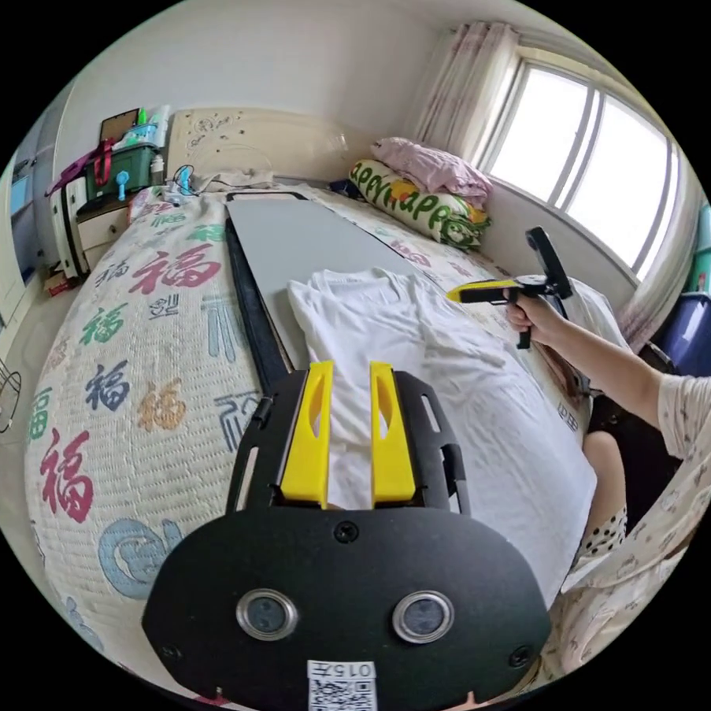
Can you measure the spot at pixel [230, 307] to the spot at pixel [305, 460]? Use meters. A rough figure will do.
0.41
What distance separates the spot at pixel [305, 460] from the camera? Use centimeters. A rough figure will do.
7
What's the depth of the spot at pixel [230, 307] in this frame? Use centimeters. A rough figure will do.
39
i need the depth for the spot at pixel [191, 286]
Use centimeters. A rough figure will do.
40
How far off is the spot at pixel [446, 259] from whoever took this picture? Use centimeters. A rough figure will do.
106
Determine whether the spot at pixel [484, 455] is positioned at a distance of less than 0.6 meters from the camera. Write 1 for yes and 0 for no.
1
